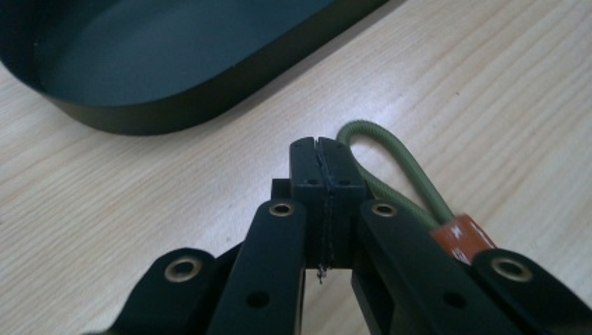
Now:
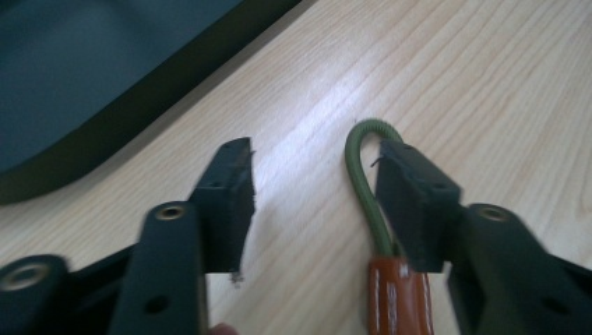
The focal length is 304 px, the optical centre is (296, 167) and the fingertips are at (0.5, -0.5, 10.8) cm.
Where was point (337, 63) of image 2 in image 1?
[413, 64]
